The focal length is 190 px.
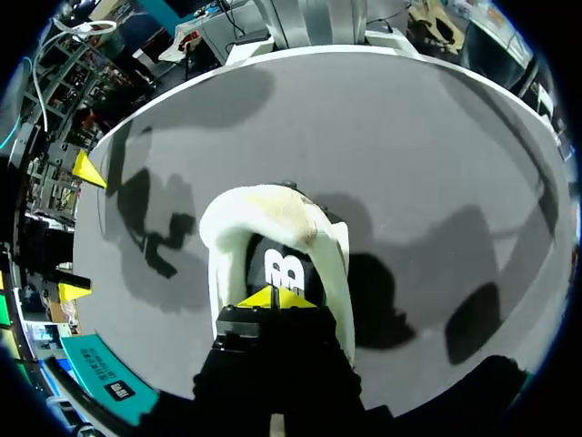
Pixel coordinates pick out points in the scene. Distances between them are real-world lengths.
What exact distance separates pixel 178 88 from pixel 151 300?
0.418m

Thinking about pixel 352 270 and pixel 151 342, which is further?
pixel 151 342

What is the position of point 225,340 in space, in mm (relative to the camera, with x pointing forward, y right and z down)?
(66, -25, 52)

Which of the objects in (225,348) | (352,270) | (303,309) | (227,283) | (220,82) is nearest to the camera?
(225,348)

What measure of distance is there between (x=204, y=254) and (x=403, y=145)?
0.833 feet

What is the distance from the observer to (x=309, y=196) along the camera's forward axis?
0.185 m

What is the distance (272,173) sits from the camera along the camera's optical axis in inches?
7.89

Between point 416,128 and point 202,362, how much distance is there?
1.285ft

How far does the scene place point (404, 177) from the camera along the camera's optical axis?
0.164 meters

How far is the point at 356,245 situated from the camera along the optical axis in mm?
166

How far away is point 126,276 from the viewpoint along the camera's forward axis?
0.242 m

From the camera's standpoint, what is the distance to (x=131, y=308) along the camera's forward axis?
0.229 metres

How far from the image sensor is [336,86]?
20.2 centimetres

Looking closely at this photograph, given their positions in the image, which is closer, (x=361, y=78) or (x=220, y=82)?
(x=361, y=78)

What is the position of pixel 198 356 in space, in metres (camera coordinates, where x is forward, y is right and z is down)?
(0.185, -0.112, 0.181)

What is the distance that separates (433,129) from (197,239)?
314 mm

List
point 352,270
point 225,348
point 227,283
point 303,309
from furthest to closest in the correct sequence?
1. point 352,270
2. point 227,283
3. point 303,309
4. point 225,348

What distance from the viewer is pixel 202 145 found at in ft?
0.777

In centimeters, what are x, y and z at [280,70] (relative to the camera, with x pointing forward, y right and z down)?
(23.3, -0.6, -22.6)

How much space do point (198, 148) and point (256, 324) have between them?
0.242m

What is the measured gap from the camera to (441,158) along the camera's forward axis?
0.154 metres

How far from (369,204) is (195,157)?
0.741 feet
